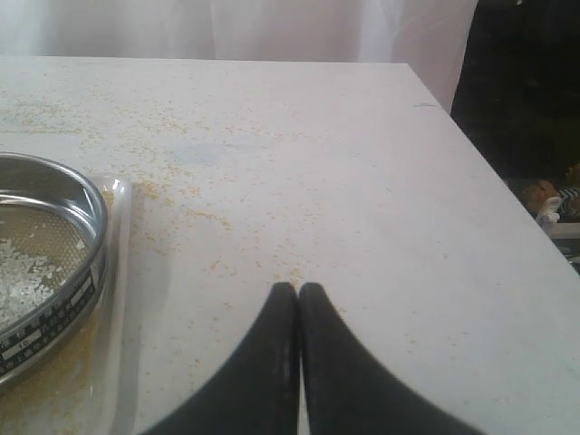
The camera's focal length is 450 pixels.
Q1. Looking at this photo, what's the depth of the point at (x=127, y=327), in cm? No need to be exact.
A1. Around 30 cm

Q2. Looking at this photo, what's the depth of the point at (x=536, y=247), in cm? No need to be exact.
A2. Around 38 cm

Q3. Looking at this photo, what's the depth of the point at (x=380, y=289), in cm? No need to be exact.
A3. Around 33 cm

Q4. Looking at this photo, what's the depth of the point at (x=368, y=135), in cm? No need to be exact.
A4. Around 53 cm

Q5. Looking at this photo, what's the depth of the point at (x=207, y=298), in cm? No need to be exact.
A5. Around 32 cm

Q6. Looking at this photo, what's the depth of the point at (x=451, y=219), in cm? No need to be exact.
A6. Around 41 cm

